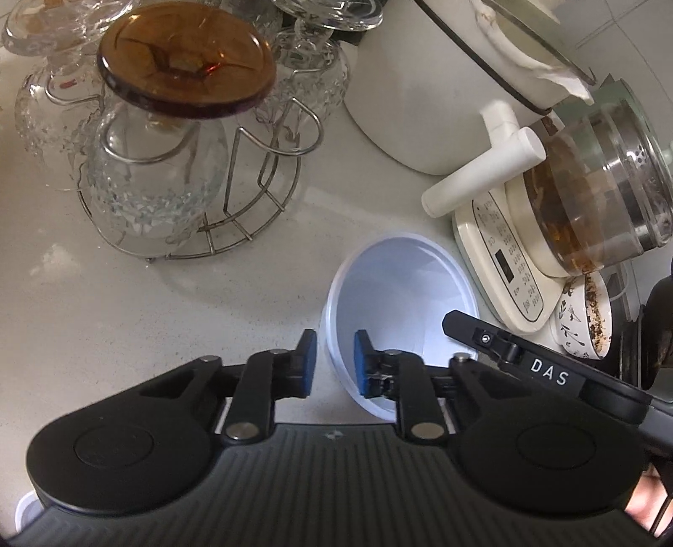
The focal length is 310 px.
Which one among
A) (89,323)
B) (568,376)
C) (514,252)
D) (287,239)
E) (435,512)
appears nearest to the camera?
(435,512)

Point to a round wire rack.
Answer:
[253, 227]

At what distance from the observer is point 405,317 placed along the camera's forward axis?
0.723ft

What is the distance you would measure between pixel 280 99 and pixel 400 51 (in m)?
0.12

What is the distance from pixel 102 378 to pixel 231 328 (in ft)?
0.30

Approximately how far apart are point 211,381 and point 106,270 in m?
0.13

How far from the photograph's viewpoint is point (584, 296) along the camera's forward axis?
0.919ft

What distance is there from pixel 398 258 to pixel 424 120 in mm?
115

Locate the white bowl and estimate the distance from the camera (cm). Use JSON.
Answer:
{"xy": [400, 286], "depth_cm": 21.8}

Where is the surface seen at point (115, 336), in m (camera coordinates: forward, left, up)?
(0.151, 0.131, -0.043)

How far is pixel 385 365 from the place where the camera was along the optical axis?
109 mm

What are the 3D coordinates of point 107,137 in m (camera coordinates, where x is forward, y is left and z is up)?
(0.091, 0.089, 0.049)

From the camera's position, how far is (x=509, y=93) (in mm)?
171

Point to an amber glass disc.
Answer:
(185, 63)

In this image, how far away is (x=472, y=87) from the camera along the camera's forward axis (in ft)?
0.59

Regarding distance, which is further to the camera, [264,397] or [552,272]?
[552,272]

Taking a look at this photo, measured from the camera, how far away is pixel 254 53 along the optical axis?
8.2 centimetres

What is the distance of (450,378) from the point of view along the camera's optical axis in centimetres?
9.2

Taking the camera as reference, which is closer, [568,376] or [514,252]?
[568,376]

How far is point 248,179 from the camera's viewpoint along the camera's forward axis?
0.21 metres
